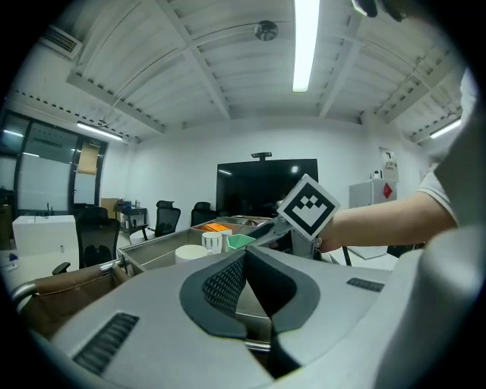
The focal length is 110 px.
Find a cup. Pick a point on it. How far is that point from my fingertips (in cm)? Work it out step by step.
Where the fingertips would meet: at (252, 244), depth ≈ 11.0 cm
Cup: at (211, 239), depth ≈ 36.9 cm
Forward = object depth − fingertip depth = 36.9 − 11.0 = 25.9 cm
Right of the fingertips ≈ -12.0 cm
Down from the fingertips ≈ 11.0 cm
Straight-line distance = √(forward² + right² + down²) = √(25.9² + (-12.0)² + 11.0²) = 30.6 cm
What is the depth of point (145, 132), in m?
2.382
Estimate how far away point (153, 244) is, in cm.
30.6
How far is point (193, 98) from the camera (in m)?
1.570
